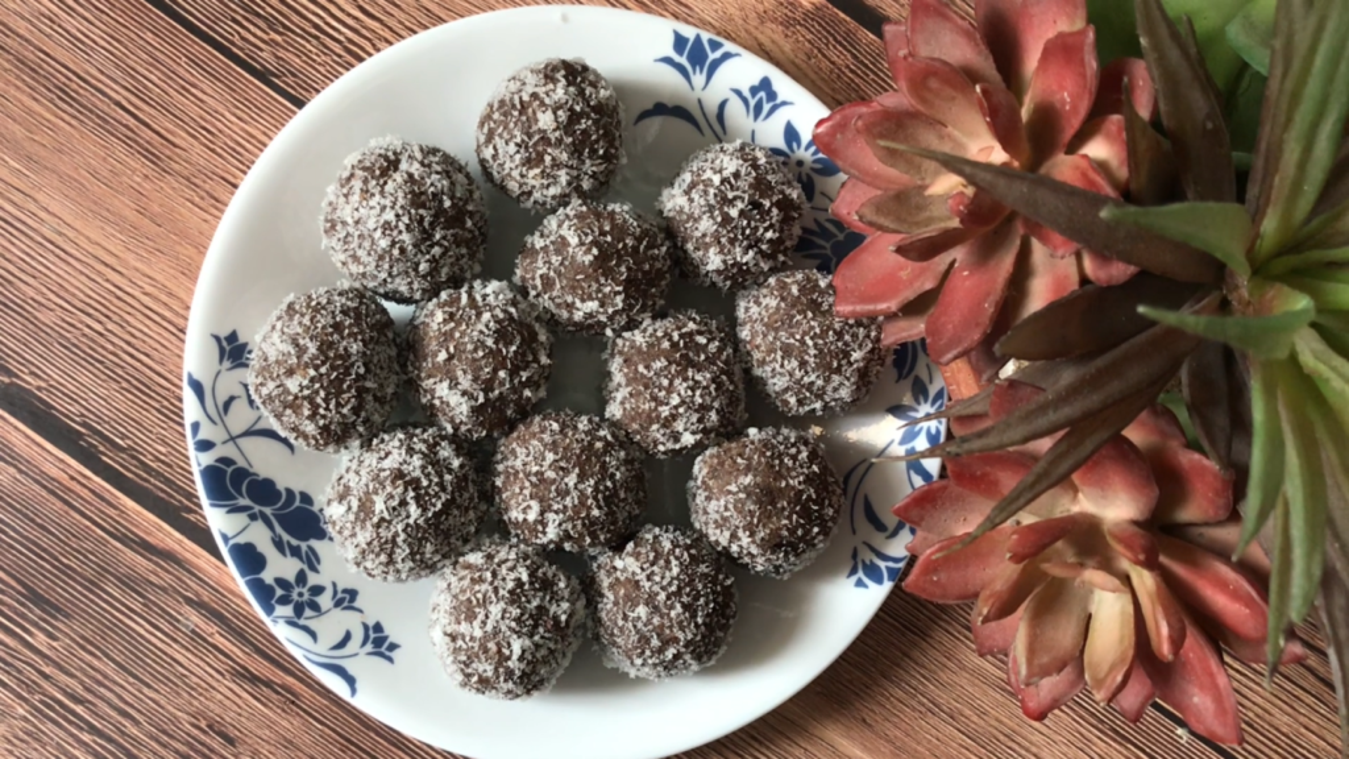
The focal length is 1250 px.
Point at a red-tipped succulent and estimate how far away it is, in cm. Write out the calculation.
Position in the image: (1101, 572)
Edge pixels: (914, 490), (1299, 656)
Apparent size = sqrt((1299 - 914)^2 + (656 - 490)^2) = 419 px
Physical size: about 7.8 cm
Distance from the camera = focal length * physical size / apparent size = 1250 * 7.8 / 419 = 23.3 cm
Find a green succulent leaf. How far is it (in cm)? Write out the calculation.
Position in the image: (1078, 218)
Edge pixels: (884, 142), (1219, 277)
Apparent size = sqrt((1219 - 884)^2 + (277 - 142)^2) = 361 px
Physical size: about 5.9 cm
Distance from the camera = focal length * physical size / apparent size = 1250 * 5.9 / 361 = 20.4 cm
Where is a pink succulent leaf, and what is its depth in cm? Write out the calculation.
Position in the image: (972, 293)
Edge pixels: (938, 363), (1009, 224)
Apparent size = sqrt((1009 - 938)^2 + (363 - 224)^2) = 156 px
Physical size: about 3.0 cm
Distance from the camera = focal length * physical size / apparent size = 1250 * 3.0 / 156 = 24.0 cm
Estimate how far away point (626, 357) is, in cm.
32.9
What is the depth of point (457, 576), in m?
0.33
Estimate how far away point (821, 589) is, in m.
0.34
